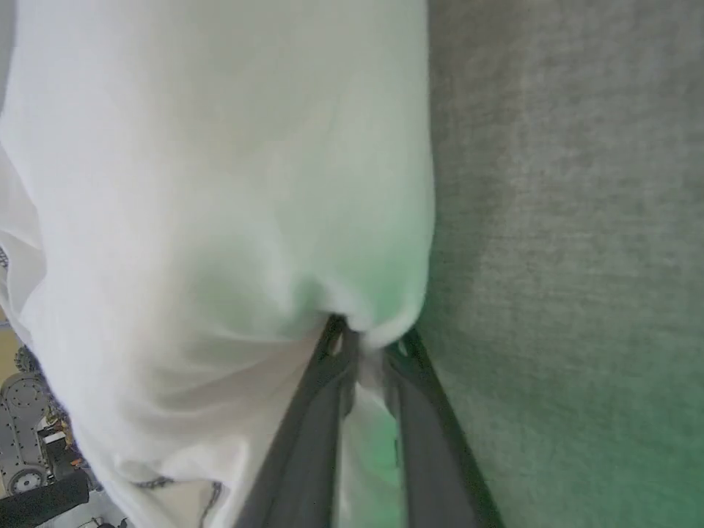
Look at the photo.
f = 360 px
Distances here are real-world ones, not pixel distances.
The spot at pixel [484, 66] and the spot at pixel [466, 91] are 5 mm apart.
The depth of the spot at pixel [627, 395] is 59 mm.
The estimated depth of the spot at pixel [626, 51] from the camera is 48 mm.
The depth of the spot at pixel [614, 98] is 51 mm.
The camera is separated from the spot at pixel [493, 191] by 68 mm.
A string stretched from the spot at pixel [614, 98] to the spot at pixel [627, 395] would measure 49 mm.
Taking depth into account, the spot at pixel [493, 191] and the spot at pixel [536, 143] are 11 mm apart.
